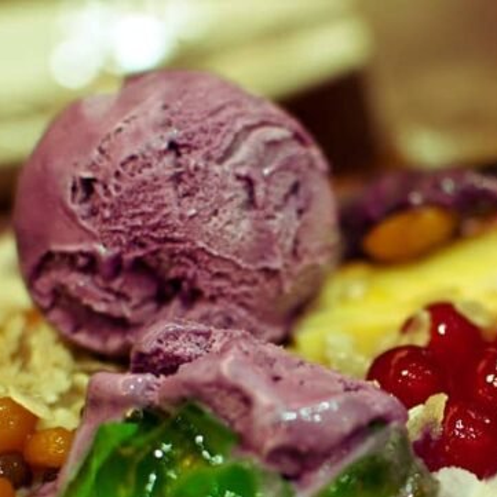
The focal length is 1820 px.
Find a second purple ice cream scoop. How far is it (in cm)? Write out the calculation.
Position in the image: (174, 212)
Edge pixels: (17, 226), (333, 198)
Apparent size = sqrt((333 - 17)^2 + (226 - 198)^2) = 317 px
Physical size ≈ 5.2 cm
Depth = focal length * physical size / apparent size = 1820 * 5.2 / 317 = 29.9 cm
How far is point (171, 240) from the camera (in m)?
0.295
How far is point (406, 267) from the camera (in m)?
0.333
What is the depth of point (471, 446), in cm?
26.1
